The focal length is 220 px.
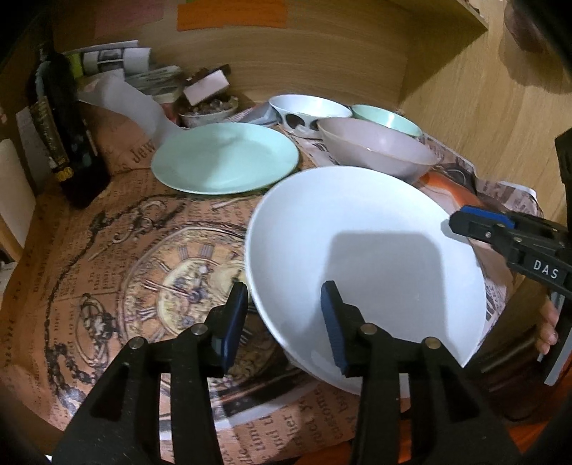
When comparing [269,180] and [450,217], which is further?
[269,180]

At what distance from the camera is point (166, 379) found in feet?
0.298

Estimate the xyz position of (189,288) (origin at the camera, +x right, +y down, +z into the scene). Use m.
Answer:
(-0.065, 0.039, 0.136)

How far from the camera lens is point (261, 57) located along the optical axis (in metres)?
0.319

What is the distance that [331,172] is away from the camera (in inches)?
7.45

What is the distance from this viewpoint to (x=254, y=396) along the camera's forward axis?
96 millimetres

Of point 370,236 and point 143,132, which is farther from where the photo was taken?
point 143,132

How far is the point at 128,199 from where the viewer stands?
0.655ft

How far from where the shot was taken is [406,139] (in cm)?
26.6

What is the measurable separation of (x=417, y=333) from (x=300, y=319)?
0.083 m

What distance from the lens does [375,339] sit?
0.069 metres

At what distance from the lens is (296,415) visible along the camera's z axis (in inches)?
3.54

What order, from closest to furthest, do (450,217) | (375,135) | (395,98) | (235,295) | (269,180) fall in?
(235,295) < (450,217) < (269,180) < (375,135) < (395,98)

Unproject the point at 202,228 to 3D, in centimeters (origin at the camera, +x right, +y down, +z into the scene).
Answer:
(-7.0, -0.3, 17.7)

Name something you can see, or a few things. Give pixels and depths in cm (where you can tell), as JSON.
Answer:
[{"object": "dark bottle", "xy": [68, 132]}, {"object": "white plate", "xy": [364, 264], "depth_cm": 15.7}, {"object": "mint plate", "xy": [225, 157], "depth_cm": 26.4}]

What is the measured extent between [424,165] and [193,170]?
25.8 centimetres

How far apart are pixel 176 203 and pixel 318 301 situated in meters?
0.160

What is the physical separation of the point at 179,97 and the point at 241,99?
138 millimetres
